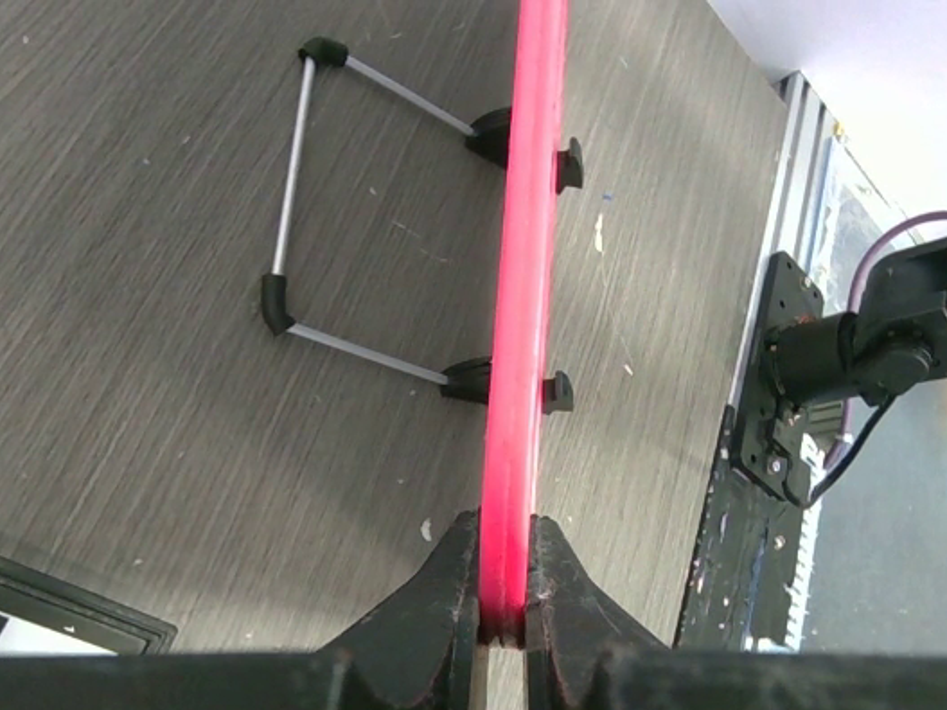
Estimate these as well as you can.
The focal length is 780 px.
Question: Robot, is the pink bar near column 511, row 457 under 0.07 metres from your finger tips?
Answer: Yes

